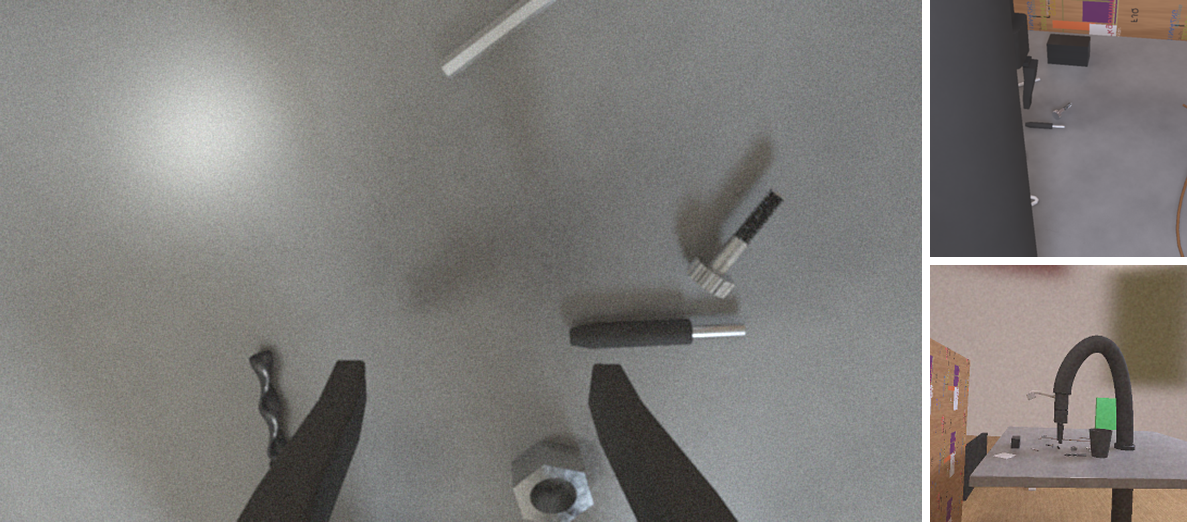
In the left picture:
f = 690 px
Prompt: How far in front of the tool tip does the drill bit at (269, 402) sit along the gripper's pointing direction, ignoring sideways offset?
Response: 33 mm.

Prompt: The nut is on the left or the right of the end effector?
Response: Right.

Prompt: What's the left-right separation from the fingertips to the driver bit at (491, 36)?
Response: Right by 4 mm.

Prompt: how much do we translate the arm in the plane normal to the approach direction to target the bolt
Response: Right by 77 mm and up by 30 mm.

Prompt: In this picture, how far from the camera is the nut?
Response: 254 mm.

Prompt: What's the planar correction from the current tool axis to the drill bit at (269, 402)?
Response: Left by 71 mm and down by 31 mm.

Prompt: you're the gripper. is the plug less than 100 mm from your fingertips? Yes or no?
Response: Yes.

